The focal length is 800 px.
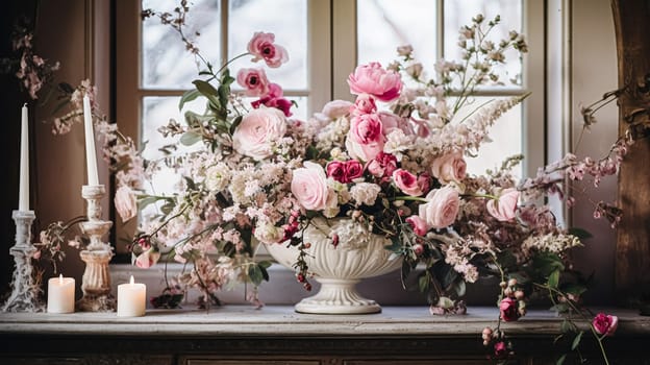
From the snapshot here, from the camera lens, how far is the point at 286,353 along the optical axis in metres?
1.86

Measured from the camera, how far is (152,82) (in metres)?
2.39

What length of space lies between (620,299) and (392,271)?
2.02 feet

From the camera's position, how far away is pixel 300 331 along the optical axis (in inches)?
71.0

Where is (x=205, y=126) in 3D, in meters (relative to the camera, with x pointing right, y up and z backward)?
(-0.30, 0.14, -1.98)

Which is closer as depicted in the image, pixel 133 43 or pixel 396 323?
pixel 396 323

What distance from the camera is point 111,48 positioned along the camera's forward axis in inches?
93.4

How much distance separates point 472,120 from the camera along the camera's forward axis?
1.96 metres

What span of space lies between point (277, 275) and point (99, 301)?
501 mm

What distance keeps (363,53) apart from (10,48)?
0.98m

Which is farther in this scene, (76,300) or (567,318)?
(76,300)

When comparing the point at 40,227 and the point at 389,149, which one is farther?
the point at 40,227

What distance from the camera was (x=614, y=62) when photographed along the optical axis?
2275mm

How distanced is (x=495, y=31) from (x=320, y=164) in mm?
818

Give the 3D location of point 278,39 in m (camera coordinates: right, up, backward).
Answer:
(-0.14, 0.43, -2.39)

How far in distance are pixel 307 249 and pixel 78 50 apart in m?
0.89

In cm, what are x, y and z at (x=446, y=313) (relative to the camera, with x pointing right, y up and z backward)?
(30, -32, -196)

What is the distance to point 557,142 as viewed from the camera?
2.29m

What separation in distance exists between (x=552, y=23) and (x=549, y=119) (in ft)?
0.92

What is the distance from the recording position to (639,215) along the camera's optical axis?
6.95ft

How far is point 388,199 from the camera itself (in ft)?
6.11
